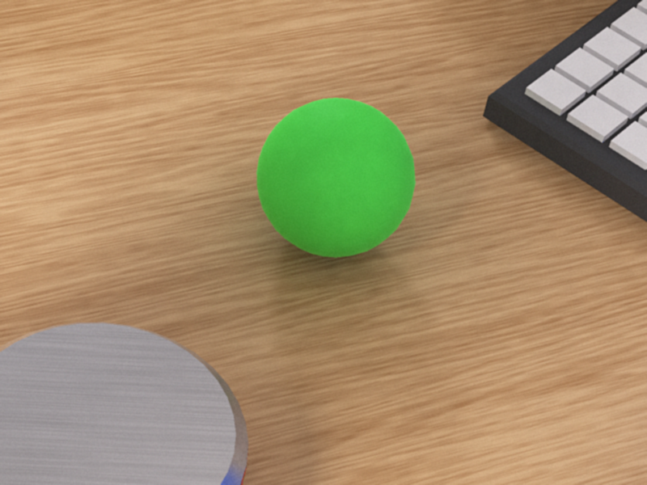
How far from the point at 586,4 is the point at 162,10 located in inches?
6.82

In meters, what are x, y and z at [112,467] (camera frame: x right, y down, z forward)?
(-0.058, 0.062, 0.489)

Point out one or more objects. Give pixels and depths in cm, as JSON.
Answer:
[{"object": "ball", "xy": [336, 177], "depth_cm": 56.8}]

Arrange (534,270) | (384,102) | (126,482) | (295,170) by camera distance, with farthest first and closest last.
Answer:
(384,102) > (534,270) > (295,170) > (126,482)

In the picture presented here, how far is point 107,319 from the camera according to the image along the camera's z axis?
0.572 metres

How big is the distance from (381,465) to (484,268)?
0.314 ft

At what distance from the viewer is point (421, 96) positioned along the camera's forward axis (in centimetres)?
67.0

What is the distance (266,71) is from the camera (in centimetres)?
66.8

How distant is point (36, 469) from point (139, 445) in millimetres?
29

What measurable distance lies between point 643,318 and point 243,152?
0.496 feet

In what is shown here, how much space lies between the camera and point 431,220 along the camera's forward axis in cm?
62.5

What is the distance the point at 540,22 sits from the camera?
71.2 cm

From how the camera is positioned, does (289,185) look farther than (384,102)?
No

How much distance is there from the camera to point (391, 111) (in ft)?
2.171

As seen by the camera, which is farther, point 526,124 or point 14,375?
point 526,124

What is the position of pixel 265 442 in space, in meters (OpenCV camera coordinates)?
(-0.018, 0.061, 0.546)

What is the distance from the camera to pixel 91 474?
0.486m

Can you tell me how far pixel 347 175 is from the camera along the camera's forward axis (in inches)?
22.36
